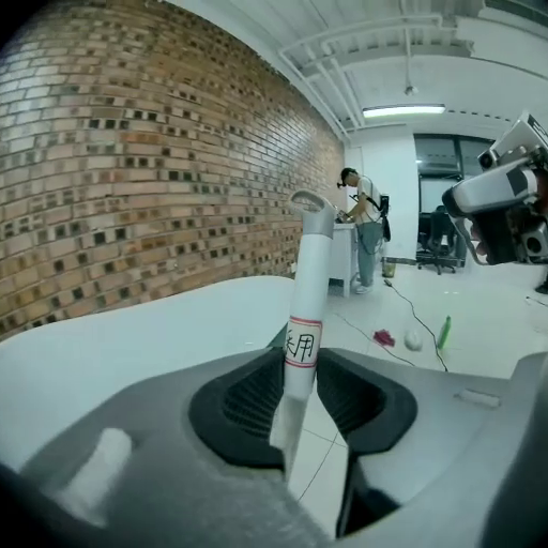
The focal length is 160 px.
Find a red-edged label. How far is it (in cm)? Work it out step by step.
Position in the image: (302, 339)
Edges: (286, 340), (319, 345)
Apparent size = sqrt((319 - 286)^2 + (345 - 340)^2) = 33 px
Real size: about 2.2 cm
Distance = focal length * real size / apparent size = 160 * 2.2 / 33 = 10.7 cm
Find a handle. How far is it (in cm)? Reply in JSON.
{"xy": [319, 222], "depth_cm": 10.1}
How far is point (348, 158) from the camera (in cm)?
273.9
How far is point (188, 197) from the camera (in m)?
0.675
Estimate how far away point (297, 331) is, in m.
0.101
